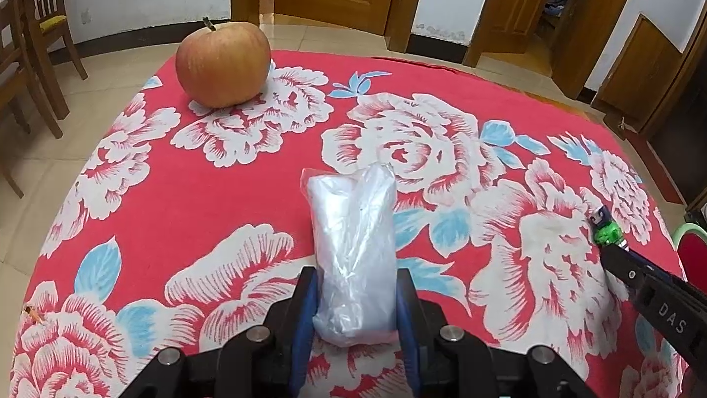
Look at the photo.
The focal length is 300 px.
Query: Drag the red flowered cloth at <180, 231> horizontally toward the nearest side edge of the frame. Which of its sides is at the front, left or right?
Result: left
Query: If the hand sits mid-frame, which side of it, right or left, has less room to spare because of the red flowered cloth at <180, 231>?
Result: left
